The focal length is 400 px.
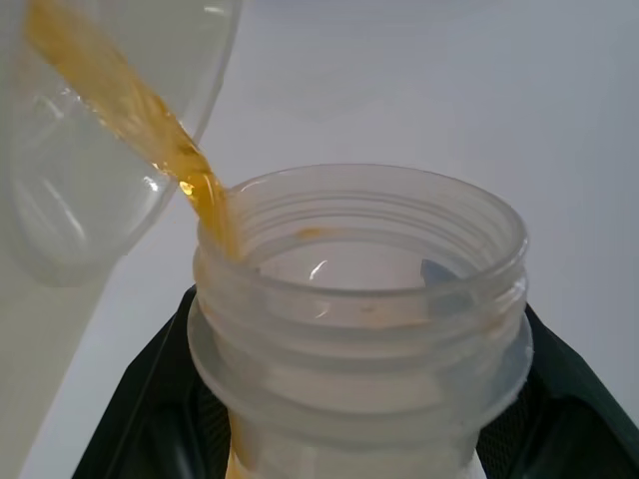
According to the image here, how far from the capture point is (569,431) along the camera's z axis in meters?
0.06

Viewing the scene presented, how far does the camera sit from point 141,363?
66 millimetres

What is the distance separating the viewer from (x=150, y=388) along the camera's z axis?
62 mm

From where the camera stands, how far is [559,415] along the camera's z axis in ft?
0.21

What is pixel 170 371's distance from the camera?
0.06m

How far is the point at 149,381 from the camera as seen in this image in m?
0.06

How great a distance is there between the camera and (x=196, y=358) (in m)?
0.07

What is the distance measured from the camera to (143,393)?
0.06m

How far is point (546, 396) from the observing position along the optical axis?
63 millimetres
